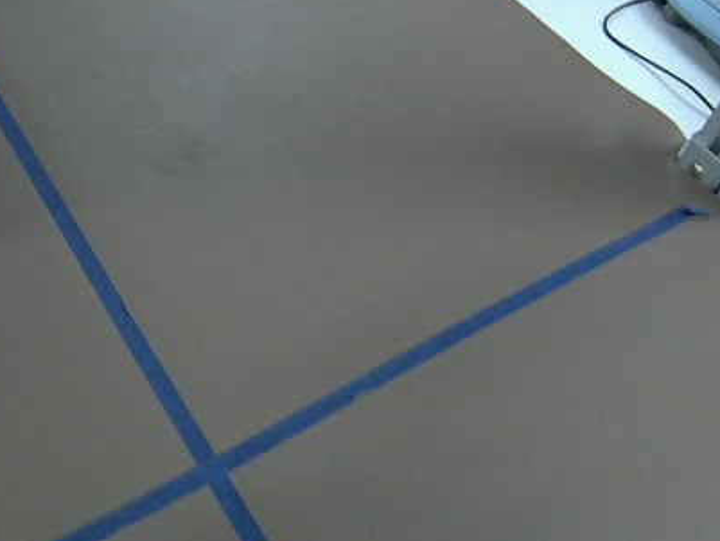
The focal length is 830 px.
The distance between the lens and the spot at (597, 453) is 42.1cm.
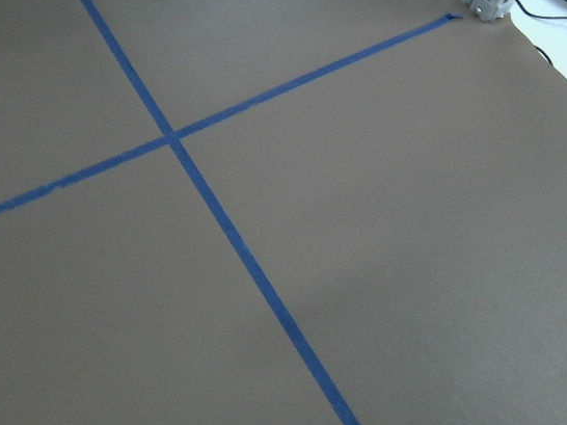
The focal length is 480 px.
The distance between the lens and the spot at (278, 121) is 44.7cm.
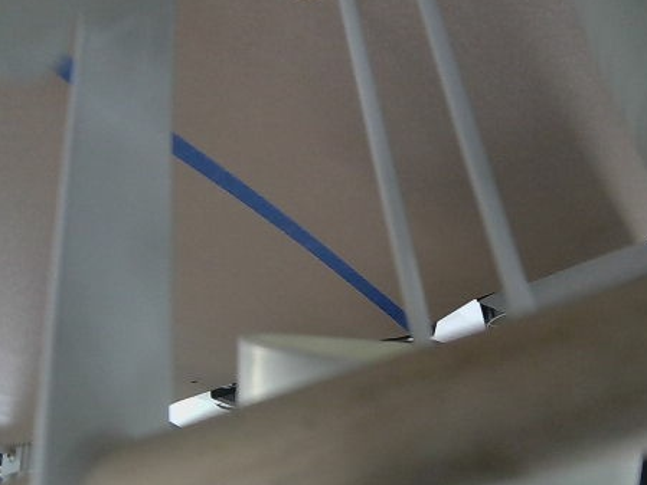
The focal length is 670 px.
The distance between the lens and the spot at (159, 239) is 10.5cm.
